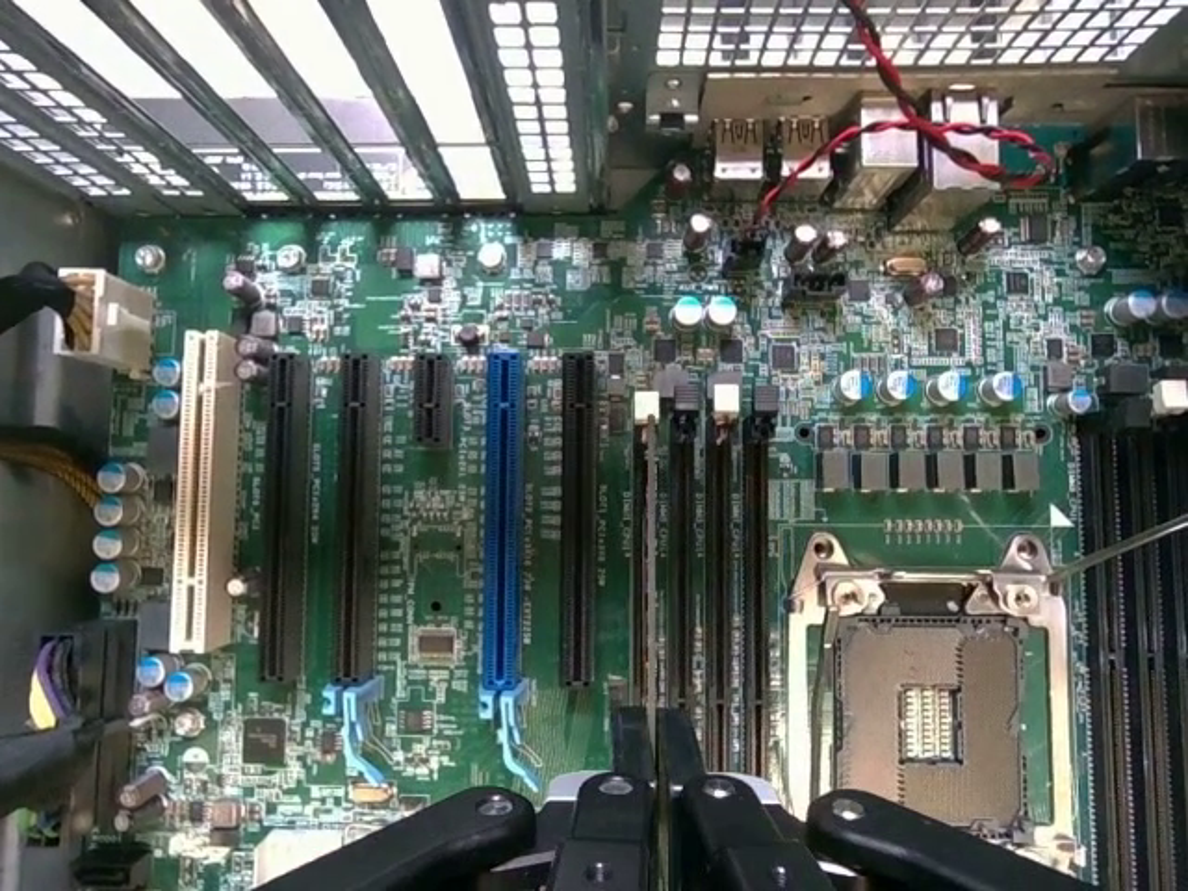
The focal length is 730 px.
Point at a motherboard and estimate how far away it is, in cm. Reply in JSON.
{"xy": [502, 481], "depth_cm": 19.9}
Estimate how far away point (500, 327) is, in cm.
21.0
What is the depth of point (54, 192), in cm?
19.4
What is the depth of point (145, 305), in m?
0.21
